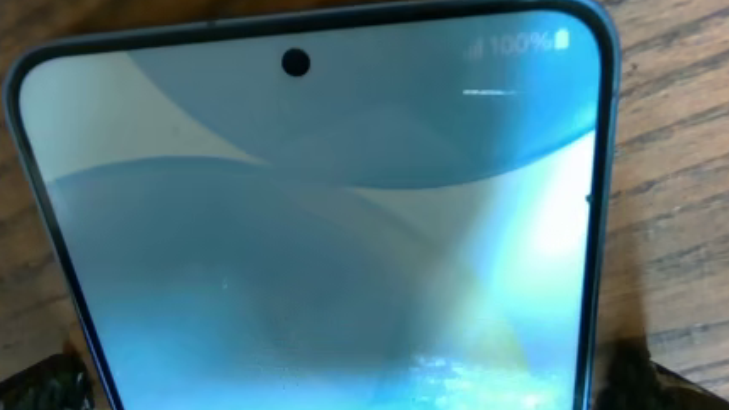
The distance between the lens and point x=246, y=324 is 3.3 in.
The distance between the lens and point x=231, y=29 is 2.7 in.
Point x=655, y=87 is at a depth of 3.0 in.
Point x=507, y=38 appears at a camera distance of 2.6 in.
